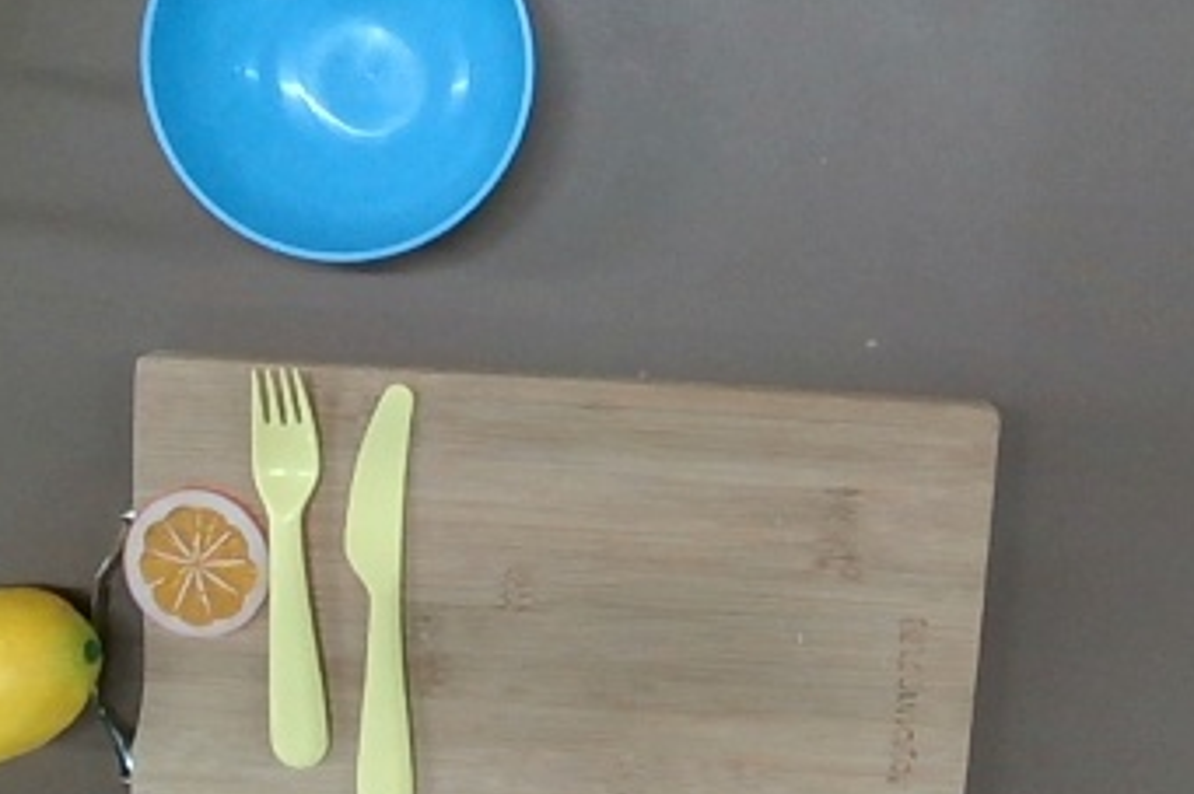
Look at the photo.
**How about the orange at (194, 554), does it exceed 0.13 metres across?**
No.

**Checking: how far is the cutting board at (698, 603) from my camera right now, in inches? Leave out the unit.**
20.7

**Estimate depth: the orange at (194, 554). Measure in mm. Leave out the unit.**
524

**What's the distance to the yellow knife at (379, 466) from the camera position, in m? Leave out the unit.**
0.519

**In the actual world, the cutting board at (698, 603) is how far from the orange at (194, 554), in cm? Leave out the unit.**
19.6

